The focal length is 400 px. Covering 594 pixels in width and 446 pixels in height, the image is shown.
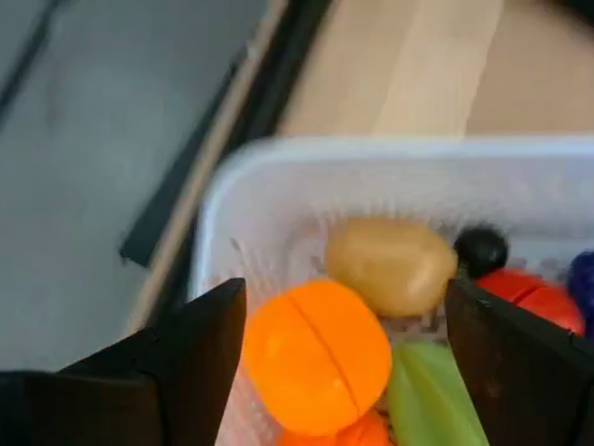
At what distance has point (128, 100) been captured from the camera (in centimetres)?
110.0

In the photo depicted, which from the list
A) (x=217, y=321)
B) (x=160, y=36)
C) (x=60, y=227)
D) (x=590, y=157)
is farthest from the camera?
(x=160, y=36)

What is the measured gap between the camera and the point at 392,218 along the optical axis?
6.57 inches

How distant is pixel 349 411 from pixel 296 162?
80 millimetres

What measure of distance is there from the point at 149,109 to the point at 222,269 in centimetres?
106.4

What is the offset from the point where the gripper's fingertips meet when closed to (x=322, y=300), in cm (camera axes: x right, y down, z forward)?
(-0.6, 0.4, 1.7)

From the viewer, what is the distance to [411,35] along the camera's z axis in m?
0.225

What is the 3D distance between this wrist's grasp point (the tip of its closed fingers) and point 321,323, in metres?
0.016

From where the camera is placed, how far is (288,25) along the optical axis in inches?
8.88

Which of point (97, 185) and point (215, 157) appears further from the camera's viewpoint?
point (97, 185)

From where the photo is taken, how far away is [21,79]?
1.164 metres

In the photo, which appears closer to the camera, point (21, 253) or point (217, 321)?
point (217, 321)

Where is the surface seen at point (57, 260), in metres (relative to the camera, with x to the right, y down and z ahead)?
(-0.602, 0.095, 1.023)

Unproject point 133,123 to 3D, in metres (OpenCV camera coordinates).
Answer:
(-0.435, -0.265, 1.080)

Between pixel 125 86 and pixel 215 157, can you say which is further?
pixel 125 86

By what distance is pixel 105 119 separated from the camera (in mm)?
1099

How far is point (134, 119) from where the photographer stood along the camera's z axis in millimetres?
1083

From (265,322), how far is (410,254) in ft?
0.220

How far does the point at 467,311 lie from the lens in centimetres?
9.1

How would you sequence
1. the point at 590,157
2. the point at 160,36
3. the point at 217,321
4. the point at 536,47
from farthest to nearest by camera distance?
the point at 160,36
the point at 536,47
the point at 590,157
the point at 217,321

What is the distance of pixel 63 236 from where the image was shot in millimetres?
1035

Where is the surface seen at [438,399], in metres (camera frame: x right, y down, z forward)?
(0.050, 0.063, 0.139)

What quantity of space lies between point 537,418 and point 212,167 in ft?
0.595

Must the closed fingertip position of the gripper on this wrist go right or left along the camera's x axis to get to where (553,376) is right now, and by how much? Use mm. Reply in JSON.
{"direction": "right", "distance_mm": 28}

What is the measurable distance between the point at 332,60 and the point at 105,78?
110.2 centimetres

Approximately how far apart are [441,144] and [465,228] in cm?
6.5

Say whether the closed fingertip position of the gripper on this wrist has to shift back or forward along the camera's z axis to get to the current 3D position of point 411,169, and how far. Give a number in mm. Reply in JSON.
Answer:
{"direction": "forward", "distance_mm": 27}
